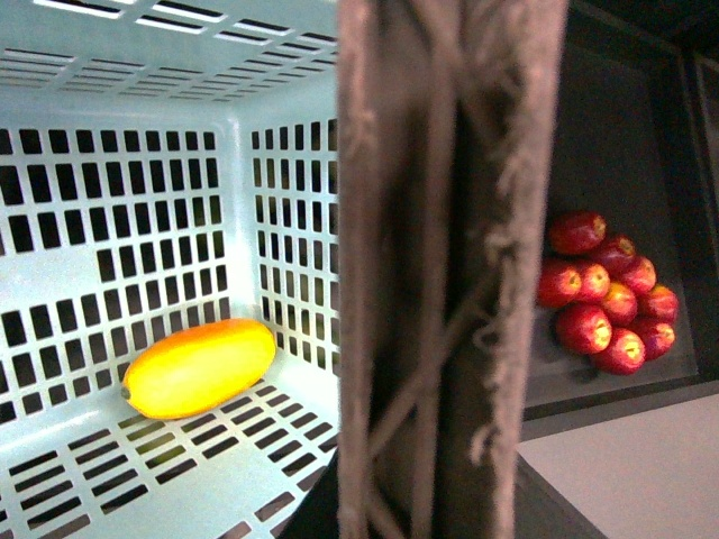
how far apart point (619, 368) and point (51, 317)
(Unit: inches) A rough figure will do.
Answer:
I get 28 in.
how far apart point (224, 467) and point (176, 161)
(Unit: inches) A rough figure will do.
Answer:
I get 8 in.
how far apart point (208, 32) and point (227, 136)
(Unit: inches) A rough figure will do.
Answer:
I get 6 in.
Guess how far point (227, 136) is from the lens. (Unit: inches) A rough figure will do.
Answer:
Roughly 13 in from the viewpoint.
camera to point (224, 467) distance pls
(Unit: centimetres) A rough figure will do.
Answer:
26 cm, roughly.
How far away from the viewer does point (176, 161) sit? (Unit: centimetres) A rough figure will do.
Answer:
Somewhere near 31 cm.
